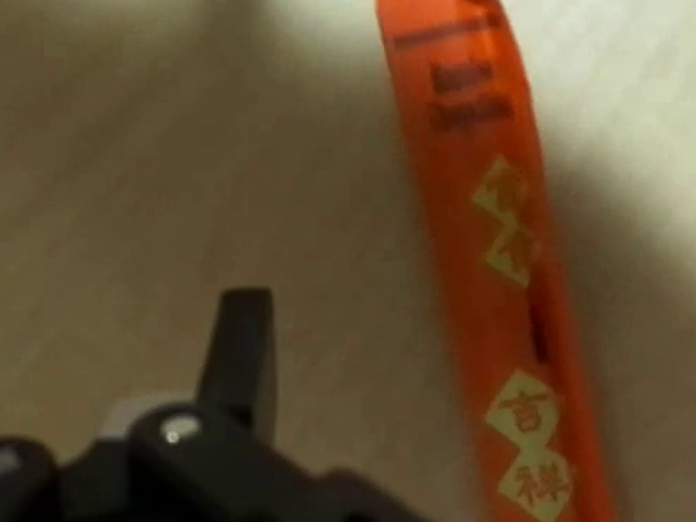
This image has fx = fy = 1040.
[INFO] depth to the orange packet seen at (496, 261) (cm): 21
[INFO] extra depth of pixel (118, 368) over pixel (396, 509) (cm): 13
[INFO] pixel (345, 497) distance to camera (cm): 10
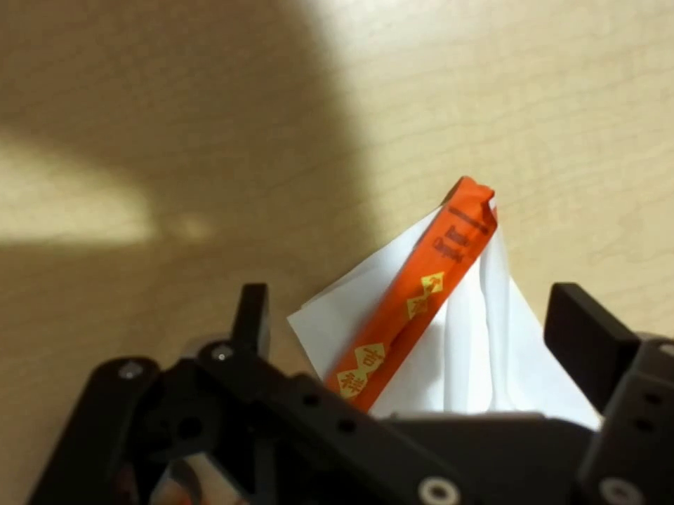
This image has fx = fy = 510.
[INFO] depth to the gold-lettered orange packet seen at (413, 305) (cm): 24
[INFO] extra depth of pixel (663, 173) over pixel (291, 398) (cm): 16
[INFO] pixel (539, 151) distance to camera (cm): 23
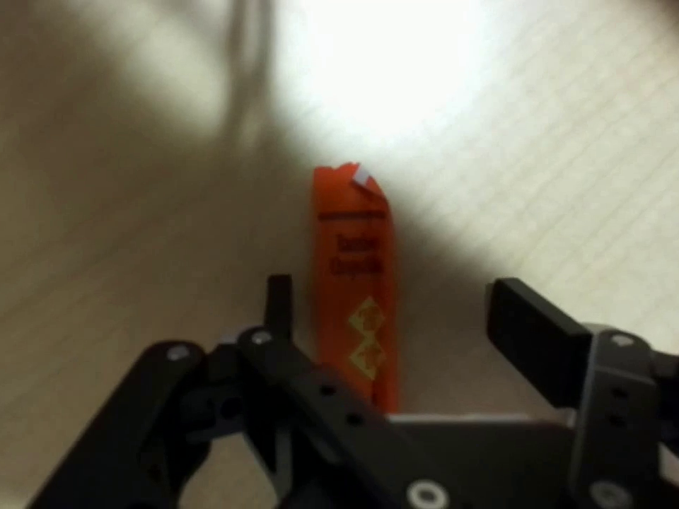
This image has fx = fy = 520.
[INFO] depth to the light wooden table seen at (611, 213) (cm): 17
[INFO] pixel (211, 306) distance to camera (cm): 17
